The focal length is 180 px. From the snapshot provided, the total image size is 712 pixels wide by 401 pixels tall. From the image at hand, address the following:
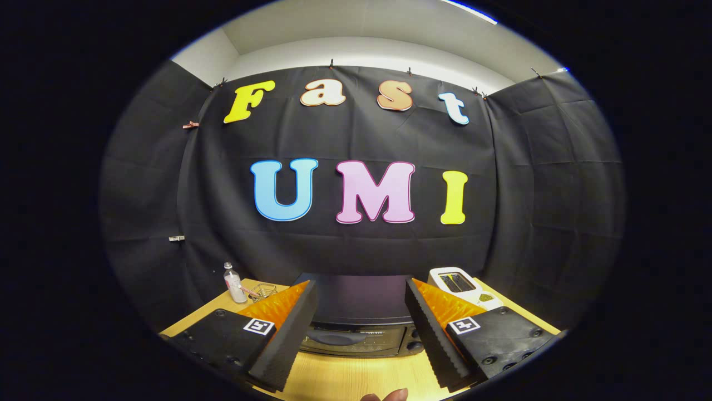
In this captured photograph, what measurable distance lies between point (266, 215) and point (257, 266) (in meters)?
0.286

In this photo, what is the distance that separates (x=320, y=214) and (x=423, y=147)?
61.0cm

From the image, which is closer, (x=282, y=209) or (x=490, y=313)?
(x=490, y=313)

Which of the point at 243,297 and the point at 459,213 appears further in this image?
the point at 459,213

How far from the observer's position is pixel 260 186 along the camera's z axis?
2.413 feet

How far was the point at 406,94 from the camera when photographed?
79.8 cm

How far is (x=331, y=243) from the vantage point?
0.768m

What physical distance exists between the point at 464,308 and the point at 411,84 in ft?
3.856

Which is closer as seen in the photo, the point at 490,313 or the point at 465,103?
the point at 490,313

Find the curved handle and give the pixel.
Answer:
[336, 337]

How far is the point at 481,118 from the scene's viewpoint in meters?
0.864

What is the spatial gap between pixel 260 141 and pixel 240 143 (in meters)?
0.120

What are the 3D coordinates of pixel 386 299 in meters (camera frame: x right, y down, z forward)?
(0.052, 0.218, 0.330)

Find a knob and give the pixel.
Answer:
(413, 346)

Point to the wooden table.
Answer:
(345, 376)

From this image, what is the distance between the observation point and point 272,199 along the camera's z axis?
2.441 ft

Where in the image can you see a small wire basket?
[263,291]

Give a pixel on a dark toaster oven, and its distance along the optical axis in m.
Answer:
(356,317), 0.269 m

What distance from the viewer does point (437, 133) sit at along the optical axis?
819 mm

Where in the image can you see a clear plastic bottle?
(233, 284)

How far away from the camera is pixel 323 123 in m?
0.758

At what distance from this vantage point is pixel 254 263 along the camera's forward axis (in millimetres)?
718

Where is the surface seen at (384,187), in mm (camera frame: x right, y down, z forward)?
(102, -100, 788)
